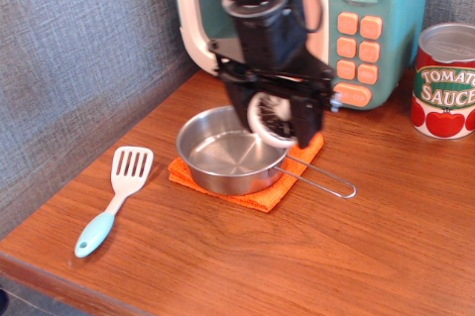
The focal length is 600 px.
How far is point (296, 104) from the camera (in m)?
0.421
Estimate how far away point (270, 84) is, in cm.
43.4
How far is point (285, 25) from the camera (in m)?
0.399
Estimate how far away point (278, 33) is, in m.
0.395
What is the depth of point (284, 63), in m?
0.415
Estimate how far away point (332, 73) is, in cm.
40.4
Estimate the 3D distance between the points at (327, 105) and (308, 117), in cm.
1.6
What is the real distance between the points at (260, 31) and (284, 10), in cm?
2.0
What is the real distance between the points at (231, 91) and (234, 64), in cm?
2.0
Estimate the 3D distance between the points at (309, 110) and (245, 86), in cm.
6.1
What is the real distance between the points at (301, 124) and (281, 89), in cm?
2.9
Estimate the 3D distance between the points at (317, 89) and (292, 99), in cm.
2.0
